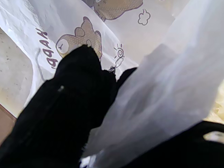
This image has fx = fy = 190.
Input: Looking at this photo, what's the depth of point (28, 85) (inches)?
Output: Approximately 21.2 inches.
Input: Tell me how far into the scene point (12, 94) sits, measured from the camera. In inches, please.
Output: Approximately 20.3 inches.
Input: quick q: point (1, 65) under 14 inches from the cam? Return a boolean.
Output: False
Input: Depth of point (0, 95) from the viewer (inches)?
Output: Approximately 20.0 inches.
